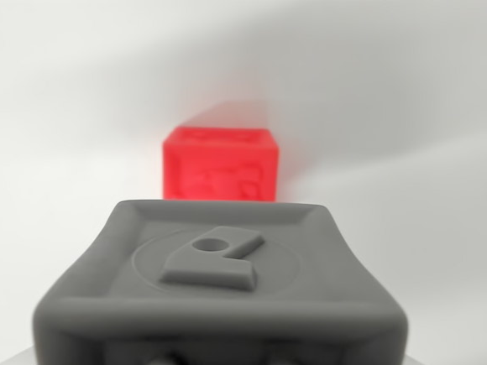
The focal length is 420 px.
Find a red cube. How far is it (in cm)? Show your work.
Location: (212, 163)
Edges: (162, 162), (277, 165)
Size in the image = sqrt((277 - 162)^2 + (165 - 162)^2) = 115 px
True size ≈ 5.3 cm
Depth = focal length * true size / size in the image = 420 * 5.3 / 115 = 19.4 cm
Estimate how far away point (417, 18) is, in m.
0.227
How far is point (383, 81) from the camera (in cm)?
23.6
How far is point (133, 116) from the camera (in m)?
0.243
